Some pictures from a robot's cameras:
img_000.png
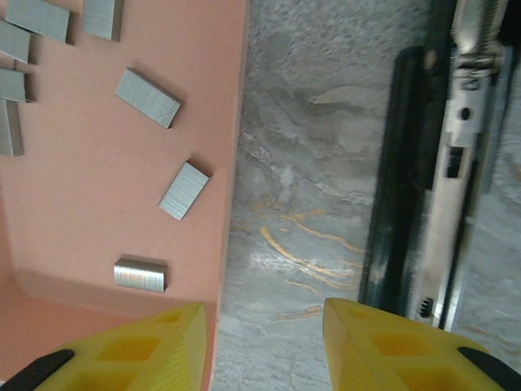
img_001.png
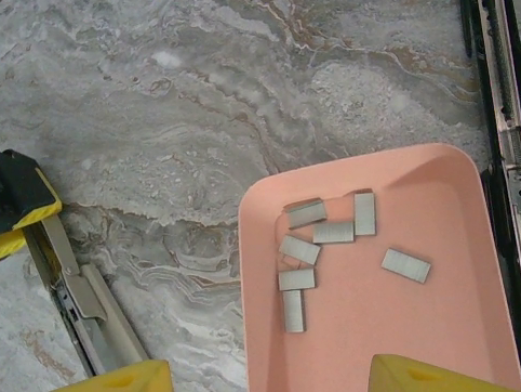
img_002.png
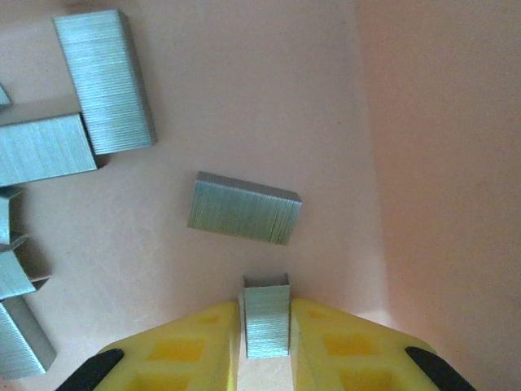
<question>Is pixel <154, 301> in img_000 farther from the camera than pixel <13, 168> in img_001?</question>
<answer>Nope.</answer>
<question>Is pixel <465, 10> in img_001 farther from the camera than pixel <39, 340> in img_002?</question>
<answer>Yep.</answer>
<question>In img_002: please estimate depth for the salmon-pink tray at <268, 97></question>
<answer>7.1 centimetres.</answer>
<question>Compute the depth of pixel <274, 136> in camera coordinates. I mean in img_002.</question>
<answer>7.4 centimetres.</answer>
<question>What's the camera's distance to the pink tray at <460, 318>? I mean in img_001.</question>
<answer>22.7 centimetres.</answer>
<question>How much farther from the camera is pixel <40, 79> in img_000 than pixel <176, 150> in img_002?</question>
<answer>6.2 centimetres.</answer>
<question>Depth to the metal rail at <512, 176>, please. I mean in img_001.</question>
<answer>21.5 centimetres.</answer>
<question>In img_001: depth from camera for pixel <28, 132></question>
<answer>41.4 centimetres.</answer>
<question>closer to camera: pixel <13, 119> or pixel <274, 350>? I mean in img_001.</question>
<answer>Pixel <274, 350>.</answer>
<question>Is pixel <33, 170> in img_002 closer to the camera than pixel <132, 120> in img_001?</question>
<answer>Yep.</answer>
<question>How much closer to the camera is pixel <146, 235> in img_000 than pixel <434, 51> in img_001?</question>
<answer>12.2 centimetres.</answer>
